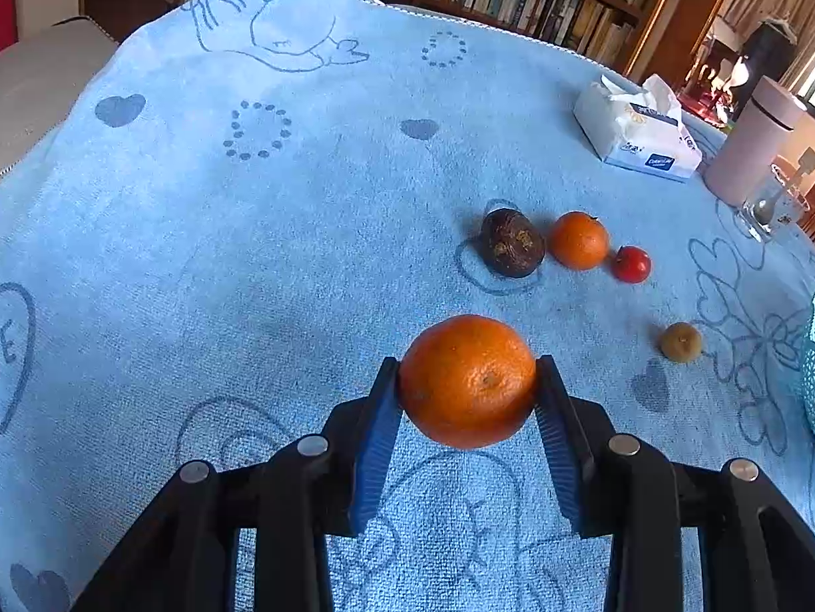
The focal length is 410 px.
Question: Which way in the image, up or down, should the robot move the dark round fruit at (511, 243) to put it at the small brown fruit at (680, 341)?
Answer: down

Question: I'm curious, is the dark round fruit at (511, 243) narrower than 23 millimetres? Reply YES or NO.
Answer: NO

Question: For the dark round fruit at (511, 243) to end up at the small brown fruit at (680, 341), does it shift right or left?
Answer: right

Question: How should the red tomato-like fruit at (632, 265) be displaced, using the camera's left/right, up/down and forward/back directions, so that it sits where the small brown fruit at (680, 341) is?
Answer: right 21 millimetres, down 47 millimetres, back 35 millimetres

